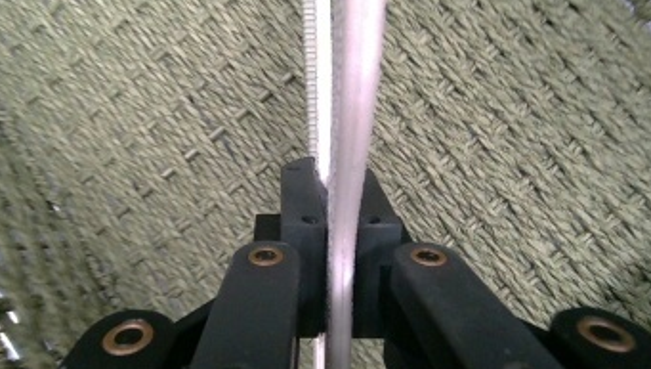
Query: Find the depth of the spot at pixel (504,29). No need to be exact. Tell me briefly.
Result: Somewhere near 178 mm.
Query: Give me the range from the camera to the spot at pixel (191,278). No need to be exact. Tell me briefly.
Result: 176 mm or so.
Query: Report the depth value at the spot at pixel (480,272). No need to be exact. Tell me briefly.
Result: Somewhere near 172 mm.
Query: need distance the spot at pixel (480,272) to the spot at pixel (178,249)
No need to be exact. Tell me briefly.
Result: 128 mm or so.
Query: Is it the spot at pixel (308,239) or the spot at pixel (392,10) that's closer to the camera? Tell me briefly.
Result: It's the spot at pixel (308,239).
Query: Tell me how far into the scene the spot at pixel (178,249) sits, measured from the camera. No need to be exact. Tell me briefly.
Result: Estimated at 178 mm.
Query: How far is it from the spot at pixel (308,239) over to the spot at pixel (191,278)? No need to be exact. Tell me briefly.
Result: About 109 mm apart.
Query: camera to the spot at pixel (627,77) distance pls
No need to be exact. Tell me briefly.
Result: Around 175 mm.
